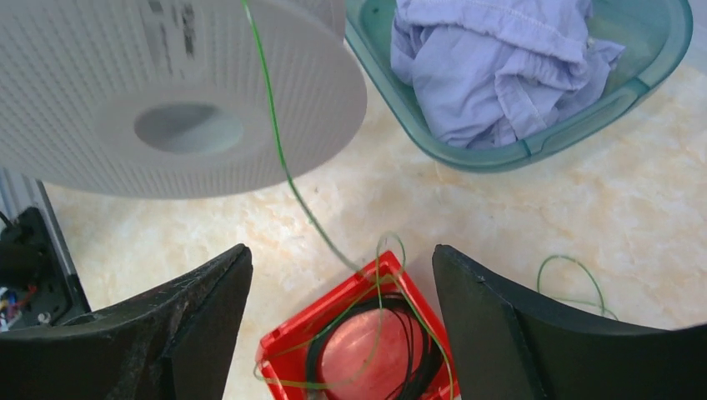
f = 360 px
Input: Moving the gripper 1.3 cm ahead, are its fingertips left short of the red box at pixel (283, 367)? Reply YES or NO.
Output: YES
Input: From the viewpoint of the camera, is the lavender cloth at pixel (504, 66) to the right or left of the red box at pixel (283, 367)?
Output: right
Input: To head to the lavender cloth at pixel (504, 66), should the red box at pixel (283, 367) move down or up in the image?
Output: up
